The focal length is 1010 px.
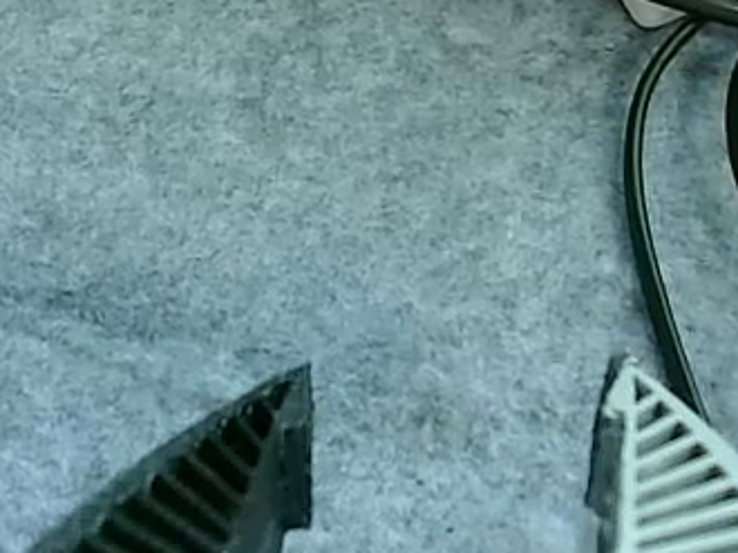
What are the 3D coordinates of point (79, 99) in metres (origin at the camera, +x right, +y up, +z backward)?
(-0.063, 0.038, -0.219)

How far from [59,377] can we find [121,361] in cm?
1.2

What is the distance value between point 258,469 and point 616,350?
0.10m

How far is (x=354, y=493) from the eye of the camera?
0.18 metres

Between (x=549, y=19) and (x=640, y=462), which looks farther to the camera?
(x=549, y=19)

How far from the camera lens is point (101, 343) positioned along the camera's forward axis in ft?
0.63

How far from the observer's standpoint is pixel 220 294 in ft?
0.65

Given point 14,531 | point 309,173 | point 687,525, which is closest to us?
point 687,525

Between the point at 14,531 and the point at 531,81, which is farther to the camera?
the point at 531,81

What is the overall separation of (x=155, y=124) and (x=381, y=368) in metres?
0.07

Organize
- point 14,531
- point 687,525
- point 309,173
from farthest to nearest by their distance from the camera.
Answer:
point 309,173
point 14,531
point 687,525

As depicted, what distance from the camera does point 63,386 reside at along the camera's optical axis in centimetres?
18.9

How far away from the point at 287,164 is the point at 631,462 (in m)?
0.12

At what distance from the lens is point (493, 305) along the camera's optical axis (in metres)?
0.20

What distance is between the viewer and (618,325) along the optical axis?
0.642 feet

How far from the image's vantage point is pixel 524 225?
0.677ft

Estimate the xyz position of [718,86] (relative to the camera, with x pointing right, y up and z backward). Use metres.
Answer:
(0.077, 0.042, -0.222)

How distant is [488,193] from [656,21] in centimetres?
5.7

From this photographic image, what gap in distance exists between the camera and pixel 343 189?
0.689 ft

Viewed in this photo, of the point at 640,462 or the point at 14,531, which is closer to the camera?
the point at 640,462

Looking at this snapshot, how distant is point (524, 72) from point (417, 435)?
0.290ft

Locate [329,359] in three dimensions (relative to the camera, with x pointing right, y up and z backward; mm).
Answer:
(-7, -16, -192)

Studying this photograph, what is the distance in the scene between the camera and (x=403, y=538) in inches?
6.96
